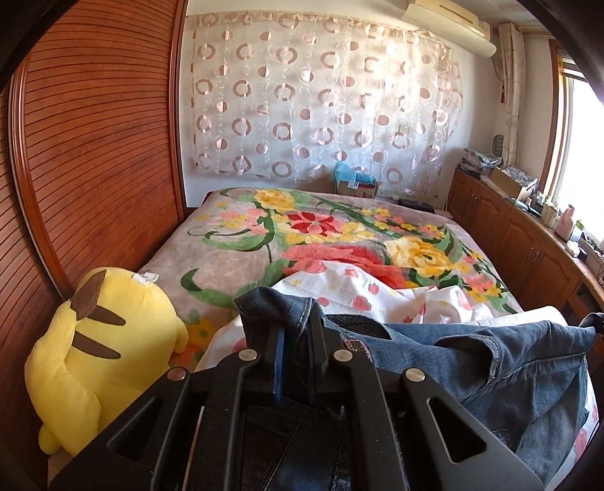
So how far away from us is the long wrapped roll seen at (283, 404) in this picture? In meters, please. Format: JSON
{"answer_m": null}
is there a patterned curtain here
Format: JSON
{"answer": true}
